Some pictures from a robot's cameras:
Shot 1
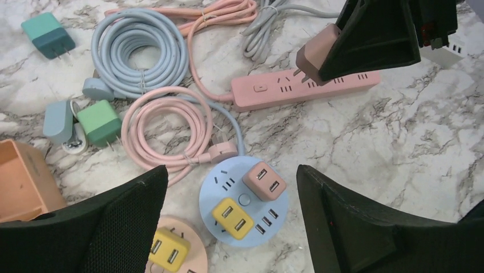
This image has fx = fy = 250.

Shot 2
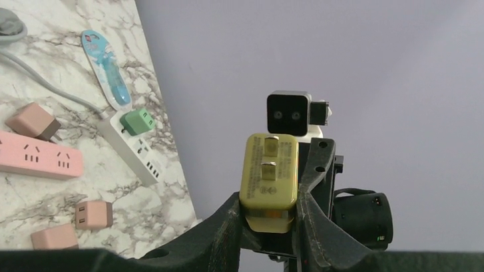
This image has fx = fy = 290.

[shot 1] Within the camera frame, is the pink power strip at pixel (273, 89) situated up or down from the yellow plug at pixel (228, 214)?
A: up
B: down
A

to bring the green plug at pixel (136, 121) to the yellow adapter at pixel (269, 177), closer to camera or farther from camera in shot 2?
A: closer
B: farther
A

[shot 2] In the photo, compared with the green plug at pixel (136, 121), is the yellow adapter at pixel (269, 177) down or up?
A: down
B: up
A

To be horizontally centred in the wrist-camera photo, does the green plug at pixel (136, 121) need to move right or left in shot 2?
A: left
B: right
B

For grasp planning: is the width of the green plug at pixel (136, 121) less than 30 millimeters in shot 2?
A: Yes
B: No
B

